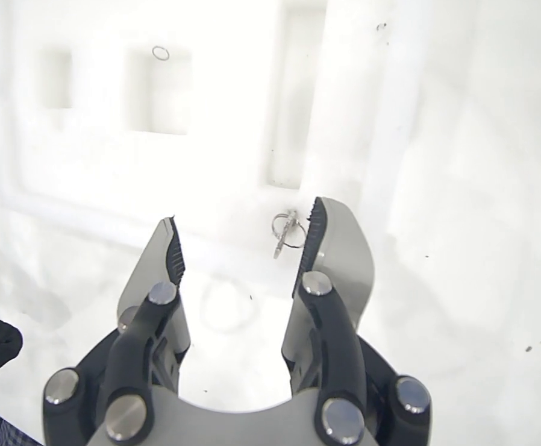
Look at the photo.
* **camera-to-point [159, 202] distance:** 0.198m
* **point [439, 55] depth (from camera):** 0.154m
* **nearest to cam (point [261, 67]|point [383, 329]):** Point [261, 67]
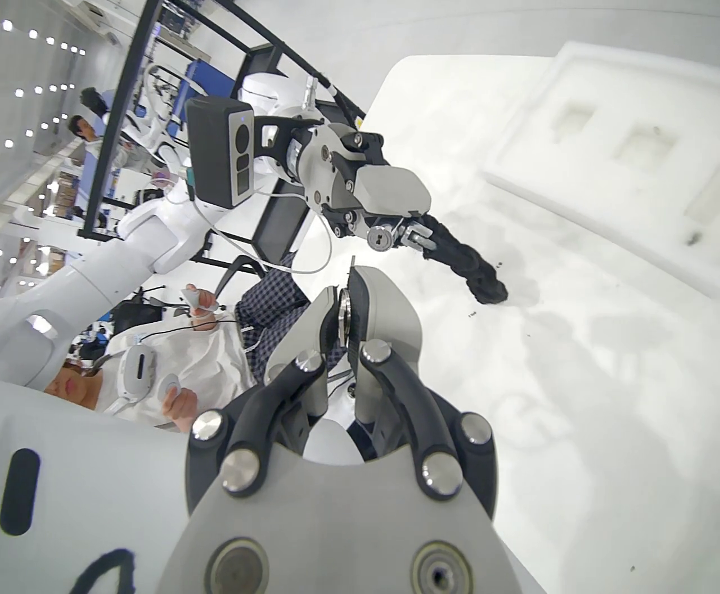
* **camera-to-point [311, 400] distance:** 0.085m
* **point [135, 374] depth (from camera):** 0.709m
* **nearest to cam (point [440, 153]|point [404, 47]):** Point [440, 153]
